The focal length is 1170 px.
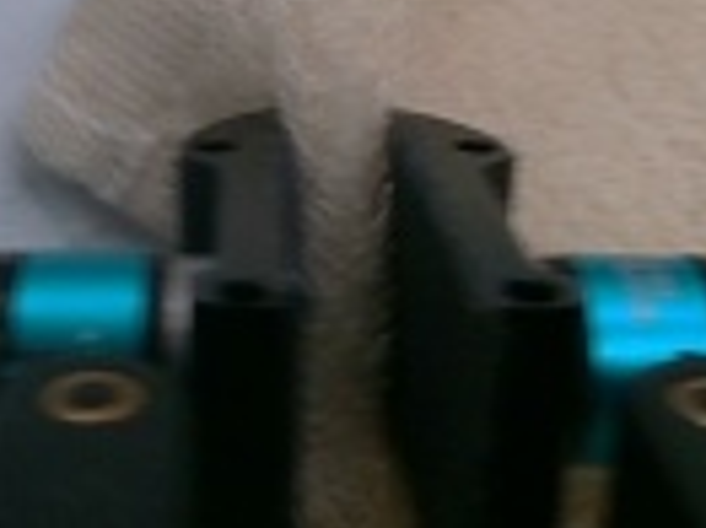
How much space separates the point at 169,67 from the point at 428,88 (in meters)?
0.023

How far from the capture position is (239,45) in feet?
0.326

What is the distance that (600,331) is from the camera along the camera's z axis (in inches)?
3.19

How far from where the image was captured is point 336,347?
0.309 ft

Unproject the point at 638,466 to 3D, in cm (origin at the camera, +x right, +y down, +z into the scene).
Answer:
(1.6, 1.2, 7.2)

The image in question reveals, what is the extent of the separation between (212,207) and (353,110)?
17mm

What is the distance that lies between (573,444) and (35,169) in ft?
0.178

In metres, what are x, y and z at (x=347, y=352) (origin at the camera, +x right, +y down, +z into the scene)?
(-0.001, 0.007, 0.094)

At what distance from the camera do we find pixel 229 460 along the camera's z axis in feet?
0.253

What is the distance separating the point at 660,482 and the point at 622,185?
4.1cm

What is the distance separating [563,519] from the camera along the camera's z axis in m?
0.081

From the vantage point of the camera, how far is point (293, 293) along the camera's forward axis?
0.076 m

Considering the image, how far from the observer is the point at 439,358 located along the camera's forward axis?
85 millimetres

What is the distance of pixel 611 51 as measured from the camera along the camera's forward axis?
0.375 feet

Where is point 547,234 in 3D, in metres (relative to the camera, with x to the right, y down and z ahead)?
(0.016, -0.003, 0.102)

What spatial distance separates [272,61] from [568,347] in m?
0.037

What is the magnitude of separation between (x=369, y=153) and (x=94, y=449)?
41mm

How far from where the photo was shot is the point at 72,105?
0.100m
